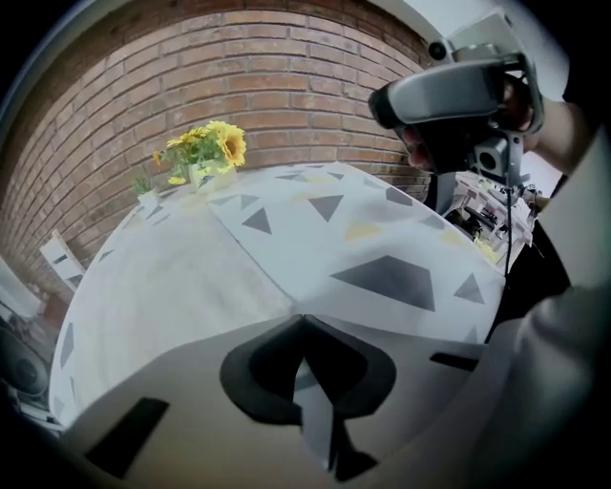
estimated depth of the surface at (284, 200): 11in
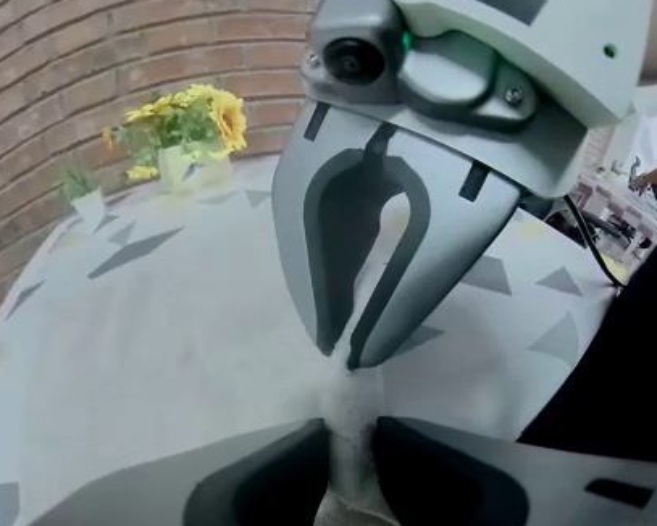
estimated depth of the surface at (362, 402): 4in
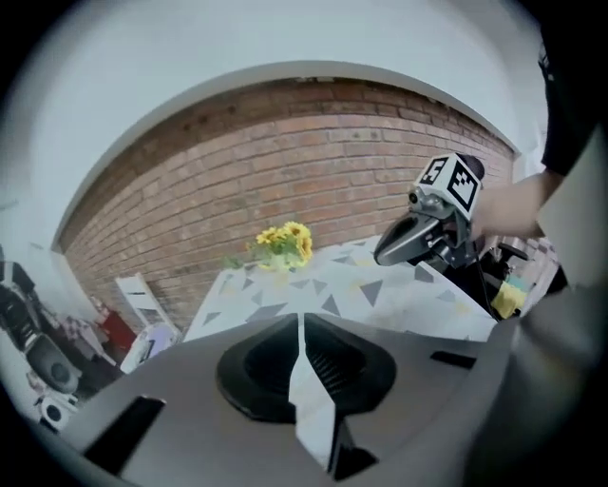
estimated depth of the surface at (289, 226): 20in
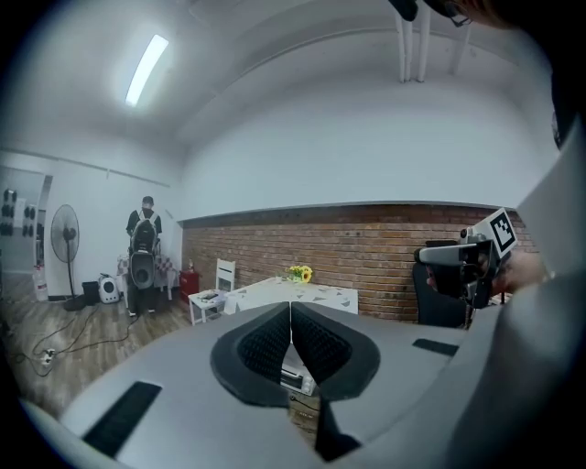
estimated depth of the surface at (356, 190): 37in
